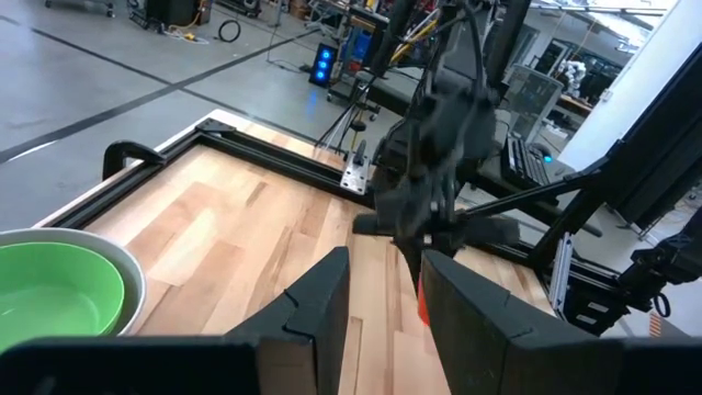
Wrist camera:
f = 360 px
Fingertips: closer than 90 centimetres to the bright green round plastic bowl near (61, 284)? yes
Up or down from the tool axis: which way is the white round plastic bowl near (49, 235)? down
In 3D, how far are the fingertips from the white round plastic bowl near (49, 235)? 34.9 centimetres
